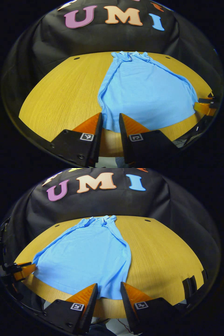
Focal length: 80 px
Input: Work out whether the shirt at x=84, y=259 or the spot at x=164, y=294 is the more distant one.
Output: shirt at x=84, y=259
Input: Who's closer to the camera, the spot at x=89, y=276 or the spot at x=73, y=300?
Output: spot at x=73, y=300
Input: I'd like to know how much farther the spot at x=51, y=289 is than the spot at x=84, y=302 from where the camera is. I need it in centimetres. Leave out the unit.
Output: 5.2
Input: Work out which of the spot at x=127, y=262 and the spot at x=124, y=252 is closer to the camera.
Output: spot at x=127, y=262
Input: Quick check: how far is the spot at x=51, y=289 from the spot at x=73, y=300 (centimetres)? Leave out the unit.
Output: 12.1
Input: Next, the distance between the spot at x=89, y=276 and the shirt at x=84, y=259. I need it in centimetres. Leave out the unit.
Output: 6.8
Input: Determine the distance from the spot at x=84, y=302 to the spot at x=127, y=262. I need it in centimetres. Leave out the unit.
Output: 14.5
